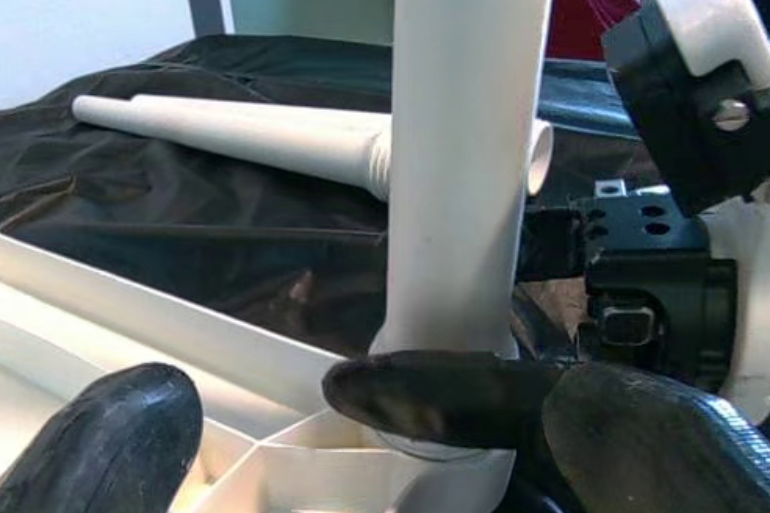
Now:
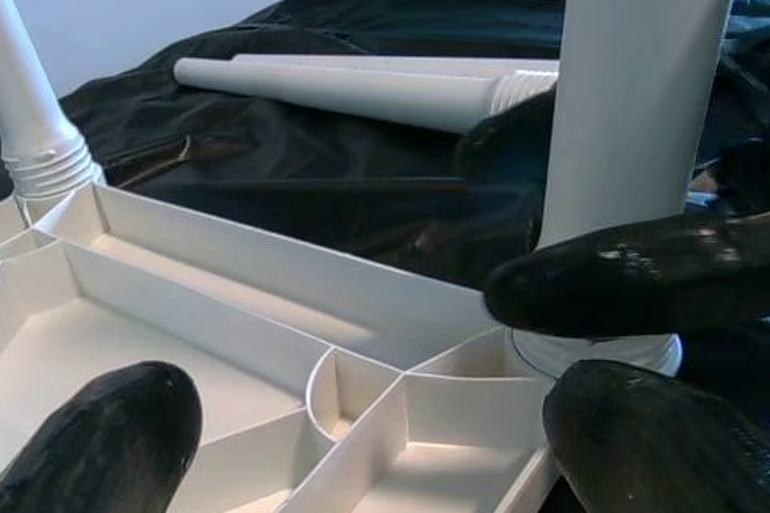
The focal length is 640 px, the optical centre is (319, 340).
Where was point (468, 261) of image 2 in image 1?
[339, 312]
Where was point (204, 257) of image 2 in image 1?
[84, 304]
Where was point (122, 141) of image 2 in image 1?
[13, 177]
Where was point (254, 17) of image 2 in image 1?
[161, 56]
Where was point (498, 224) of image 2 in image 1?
[369, 276]
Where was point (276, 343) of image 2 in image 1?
hidden
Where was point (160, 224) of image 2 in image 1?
[41, 270]
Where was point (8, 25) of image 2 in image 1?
out of view
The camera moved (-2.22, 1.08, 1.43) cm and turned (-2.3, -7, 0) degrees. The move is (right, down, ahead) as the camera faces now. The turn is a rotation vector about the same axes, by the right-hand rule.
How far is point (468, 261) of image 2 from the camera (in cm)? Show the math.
Same point in image 1: (339, 312)
Lens distortion: small
With the camera's turn undone = (339, 312) rotated by (2.3, 7, 0) degrees = (418, 286)
Shift in x = 418 - 468 = -50 px
Pixels from centre = 418 - 319 = 99 px
Depth = (focal length · move right - pixels from centre · move ahead) / shift = (640 · (-2.22) - 99 · 1.43) / (-50) = (-1420.8 - 141.57) / (-50) = -1562.37 / (-50) = 31.2 cm
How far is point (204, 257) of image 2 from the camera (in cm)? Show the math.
Same point in image 1: (84, 304)
Lens distortion: small
With the camera's turn undone = (84, 304) rotated by (2.3, 7, 0) degrees = (169, 280)
Shift in x = 169 - 204 = -35 px
Pixels from centre = 169 - 319 = -150 px
Depth = (focal length · move right - pixels from centre · move ahead) / shift = (640 · (-2.22) - (-150) · 1.43) / (-35) = (-1420.8 - (-214.5)) / (-35) = -1206.3 / (-35) = 34.5 cm
